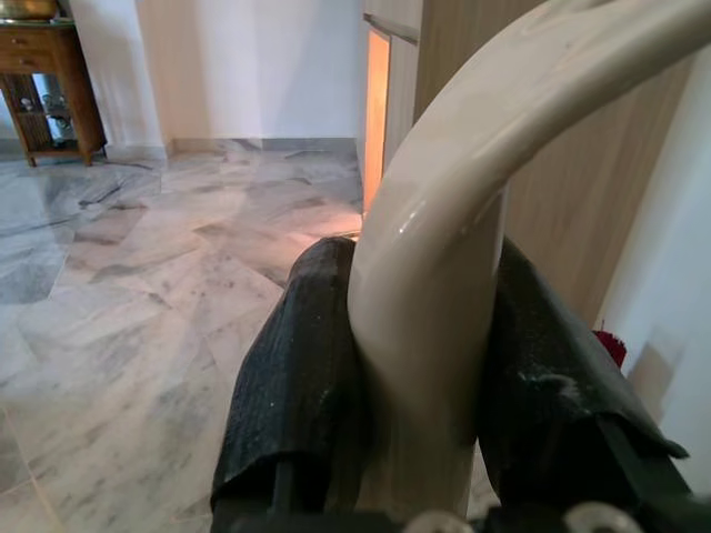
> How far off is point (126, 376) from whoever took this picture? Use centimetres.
110.9 centimetres
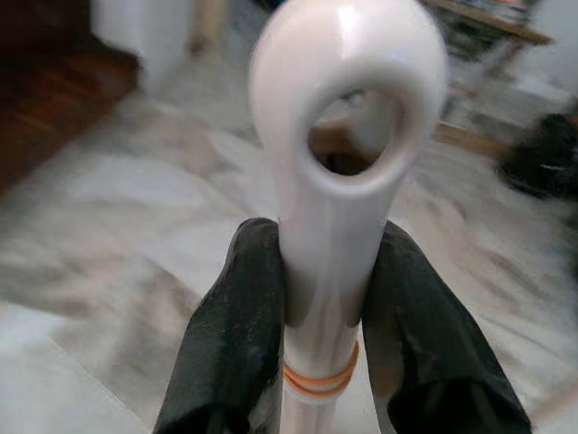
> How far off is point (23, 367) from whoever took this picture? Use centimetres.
78.5 centimetres
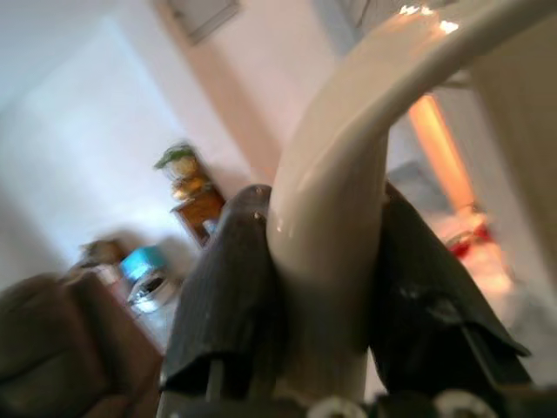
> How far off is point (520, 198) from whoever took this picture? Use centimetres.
74.8 centimetres
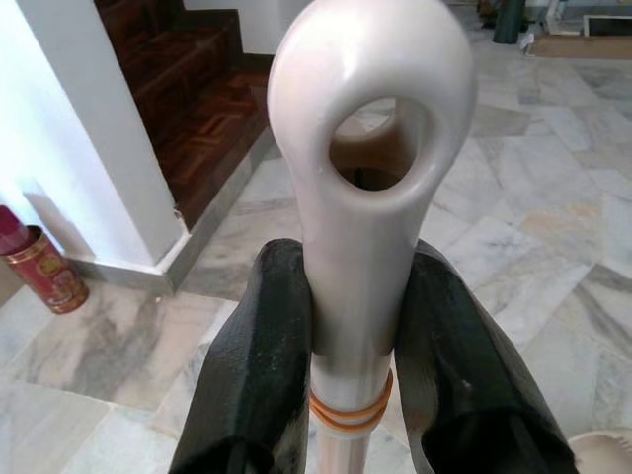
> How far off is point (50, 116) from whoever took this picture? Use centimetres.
74.7 centimetres
